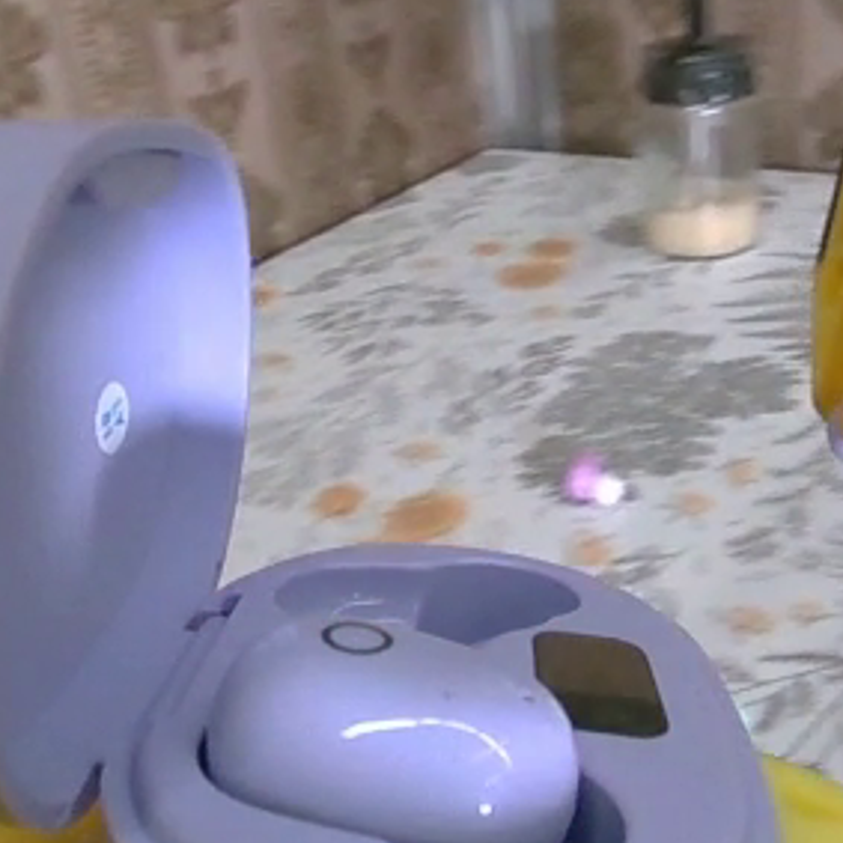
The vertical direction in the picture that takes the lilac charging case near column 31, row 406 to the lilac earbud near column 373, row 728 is down.
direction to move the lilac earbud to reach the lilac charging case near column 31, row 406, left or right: left
